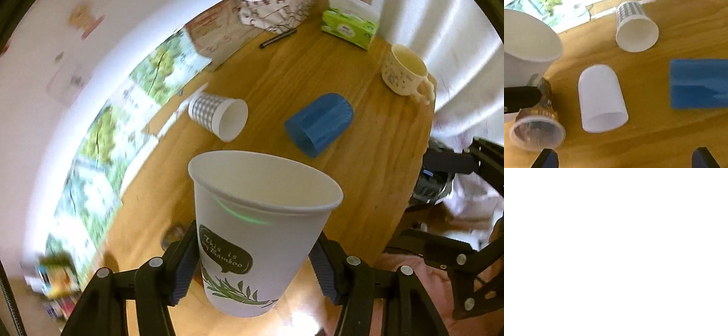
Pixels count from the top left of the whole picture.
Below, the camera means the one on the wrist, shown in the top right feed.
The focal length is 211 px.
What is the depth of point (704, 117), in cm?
28.7
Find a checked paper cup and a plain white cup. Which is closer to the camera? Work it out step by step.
Checked paper cup: at (635, 25), depth ≈ 33.1 cm
Plain white cup: at (601, 98), depth ≈ 29.0 cm
Comparison: 29.0 < 33.1
Closer to the camera: plain white cup
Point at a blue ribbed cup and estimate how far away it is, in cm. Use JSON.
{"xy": [706, 83], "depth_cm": 25.0}
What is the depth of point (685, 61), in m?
0.272
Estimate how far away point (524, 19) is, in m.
0.161
